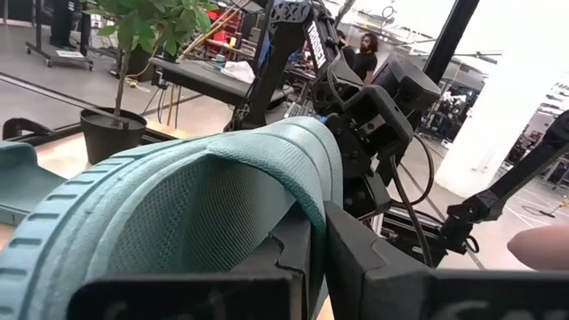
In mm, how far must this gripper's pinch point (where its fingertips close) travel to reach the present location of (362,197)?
209

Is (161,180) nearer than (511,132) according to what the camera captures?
Yes

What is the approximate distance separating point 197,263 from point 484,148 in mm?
4217

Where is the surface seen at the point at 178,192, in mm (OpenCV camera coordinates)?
(-39, 11, 103)

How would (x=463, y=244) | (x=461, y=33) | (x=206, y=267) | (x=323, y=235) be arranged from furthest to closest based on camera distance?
(x=463, y=244) > (x=461, y=33) > (x=206, y=267) > (x=323, y=235)

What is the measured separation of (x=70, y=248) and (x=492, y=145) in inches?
168.01

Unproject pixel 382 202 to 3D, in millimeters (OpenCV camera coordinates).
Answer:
(103, 43, 312)

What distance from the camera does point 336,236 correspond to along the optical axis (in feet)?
0.25

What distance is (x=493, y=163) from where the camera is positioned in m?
3.53

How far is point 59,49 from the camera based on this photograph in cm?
382.4

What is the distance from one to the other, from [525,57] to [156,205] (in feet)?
14.22

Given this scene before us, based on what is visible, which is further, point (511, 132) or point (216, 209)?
point (511, 132)

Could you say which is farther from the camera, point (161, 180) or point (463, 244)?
point (463, 244)

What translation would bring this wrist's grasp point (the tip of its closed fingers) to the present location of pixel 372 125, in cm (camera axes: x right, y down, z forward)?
(6.6, -5.2, 14.6)

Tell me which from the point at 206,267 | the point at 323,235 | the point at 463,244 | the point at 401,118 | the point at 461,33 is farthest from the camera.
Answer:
the point at 463,244

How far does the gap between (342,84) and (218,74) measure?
34.84 inches

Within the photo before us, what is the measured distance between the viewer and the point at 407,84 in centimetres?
29.5

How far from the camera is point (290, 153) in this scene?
0.10 m

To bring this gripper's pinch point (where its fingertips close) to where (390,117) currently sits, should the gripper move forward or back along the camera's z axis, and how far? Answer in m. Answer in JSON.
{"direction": "forward", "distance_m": 0.128}

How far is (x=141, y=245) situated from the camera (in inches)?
3.65

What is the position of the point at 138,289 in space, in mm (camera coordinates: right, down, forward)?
(-18, 15, 35)

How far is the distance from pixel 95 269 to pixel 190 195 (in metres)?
0.04

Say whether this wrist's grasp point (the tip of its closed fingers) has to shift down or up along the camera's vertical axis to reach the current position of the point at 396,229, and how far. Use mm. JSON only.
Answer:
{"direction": "down", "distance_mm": 154}

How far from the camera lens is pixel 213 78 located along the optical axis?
1.05 meters

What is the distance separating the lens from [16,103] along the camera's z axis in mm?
2491

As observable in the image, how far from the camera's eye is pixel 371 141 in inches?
10.26

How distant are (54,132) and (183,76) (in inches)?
19.84
